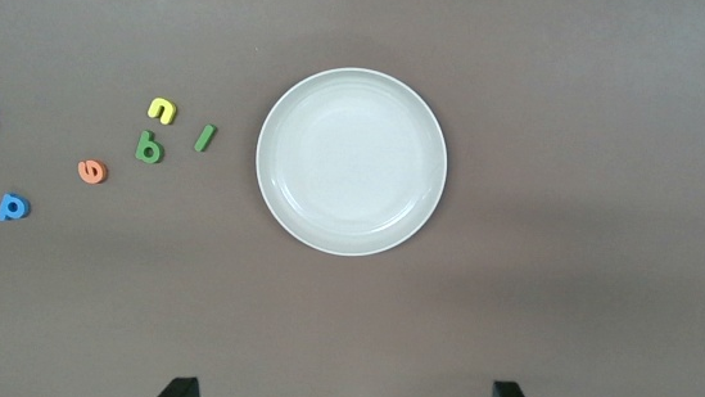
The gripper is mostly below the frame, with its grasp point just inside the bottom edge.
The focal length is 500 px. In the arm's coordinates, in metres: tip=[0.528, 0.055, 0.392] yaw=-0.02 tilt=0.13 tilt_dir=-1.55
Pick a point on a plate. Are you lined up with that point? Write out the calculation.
Plate: pixel (352, 161)
Where the gripper would land: (367, 180)
Error right in the picture ≈ -0.016 m
Error up in the picture ≈ 0.021 m
Picture right, in the arm's axes = (cos(yaw), sin(yaw)) = (cos(-0.02), sin(-0.02)) = (1.000, -0.020)
Picture up, in the arm's axes = (-sin(yaw), cos(yaw)) = (0.020, 1.000)
Move = error right × picture right + error up × picture up = -0.016 × (1.000, -0.020) + 0.021 × (0.020, 1.000) = (-0.016, 0.021) m
New position = tip + move = (0.528, 0.055) + (-0.016, 0.021) = (0.512, 0.076) m
Length of the move = √((-0.016)² + 0.021²) = 0.026 m
Lined up (within 0.02 m)? 0.026 ≥ 0.02, so no
